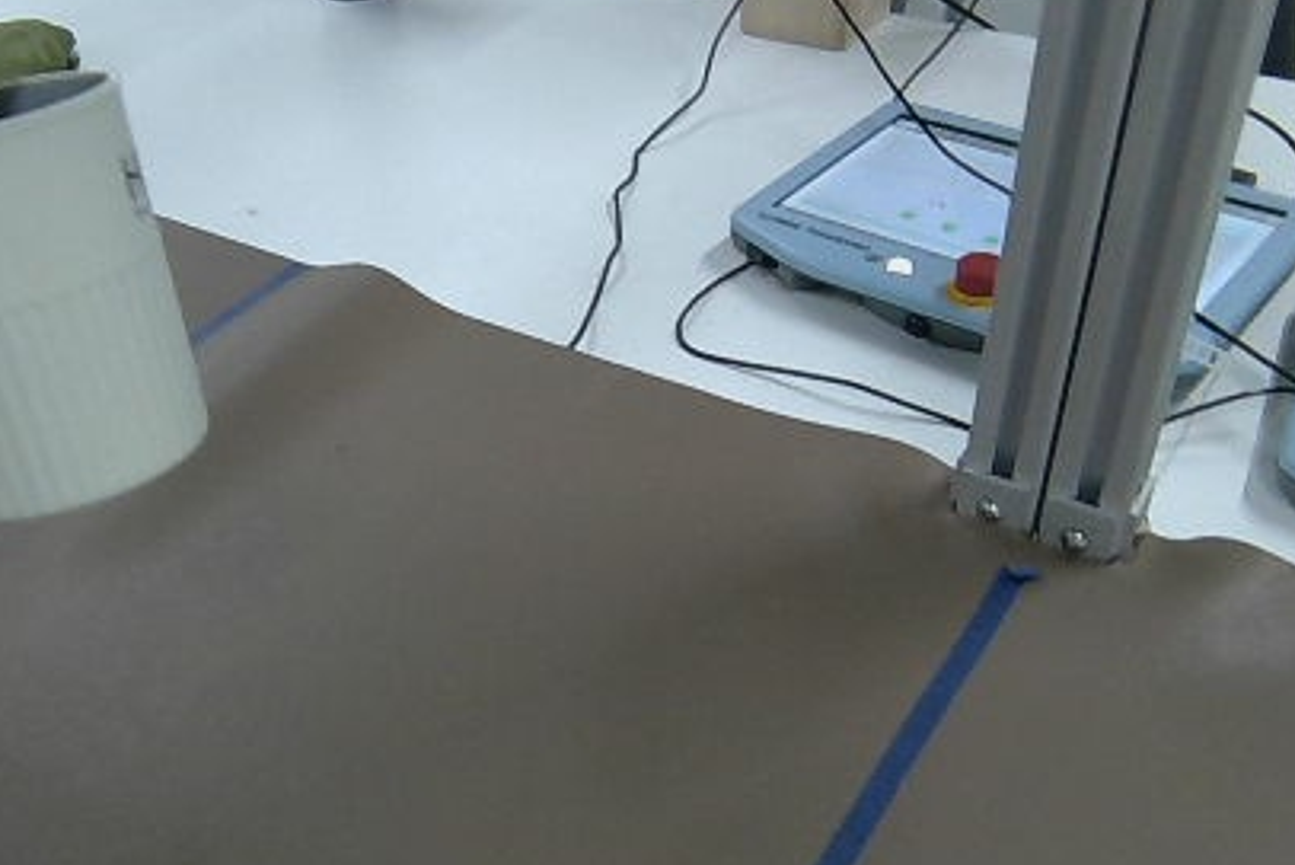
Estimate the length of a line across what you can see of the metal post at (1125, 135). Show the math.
Physical size ≈ 6.2 cm
Endpoints: (1029, 113), (1231, 160)
Size in the image = √((1231 − 1029)² + (160 − 113)²) = 207 px
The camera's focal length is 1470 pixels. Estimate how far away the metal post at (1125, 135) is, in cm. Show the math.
Distance = focal length × physical size ÷ size in the image = 1470 × 6.2 ÷ 207 = 44.0 cm
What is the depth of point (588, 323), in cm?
90.9
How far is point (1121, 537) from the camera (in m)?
0.55
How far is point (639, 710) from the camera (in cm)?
52.0
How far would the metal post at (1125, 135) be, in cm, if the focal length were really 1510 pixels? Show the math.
Distance = focal length × physical size ÷ size in the image = 1510 × 6.2 ÷ 207 = 45.2 cm
